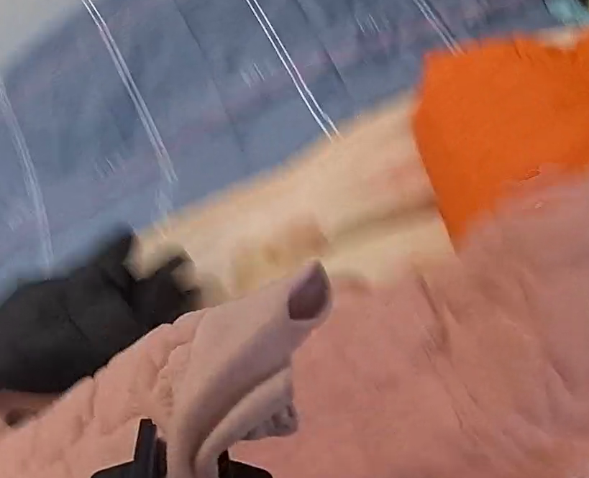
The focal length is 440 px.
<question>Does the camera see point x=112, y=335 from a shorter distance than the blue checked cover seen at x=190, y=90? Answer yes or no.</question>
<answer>yes</answer>
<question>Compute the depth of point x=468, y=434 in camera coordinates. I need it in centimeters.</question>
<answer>around 19.7 centimeters</answer>
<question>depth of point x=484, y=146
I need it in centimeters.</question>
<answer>around 31.1 centimeters</answer>
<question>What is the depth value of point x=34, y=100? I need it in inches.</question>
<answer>around 35.0 inches</answer>
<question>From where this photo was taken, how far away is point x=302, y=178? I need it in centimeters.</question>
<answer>around 60.0 centimeters</answer>
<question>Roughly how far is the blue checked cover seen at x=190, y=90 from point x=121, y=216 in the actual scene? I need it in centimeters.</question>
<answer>around 30.5 centimeters</answer>
